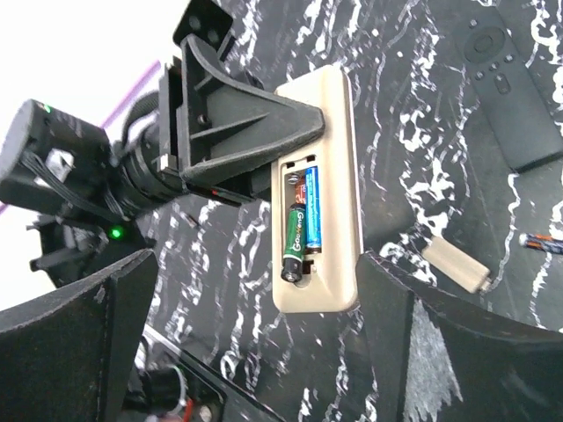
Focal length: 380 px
Is the green battery near (295, 242) less than 8.4 centimeters from the gripper's fingertips? (yes/no) -> yes
From the camera, how far is the loose battery near (556, 244) (cm)? -> 27.2 centimeters
What about the blue battery near (311, 211), within 2.7 centimeters of the jaw tips? (yes/no) -> no
How far in the gripper's pointing direction does the long flat black strip near (512, 97) lie beyond the fingertips (cm)? -> 18.3 centimeters
At what distance from the camera does the remote control near (338, 193) appear (cm)? -> 18.6 centimeters
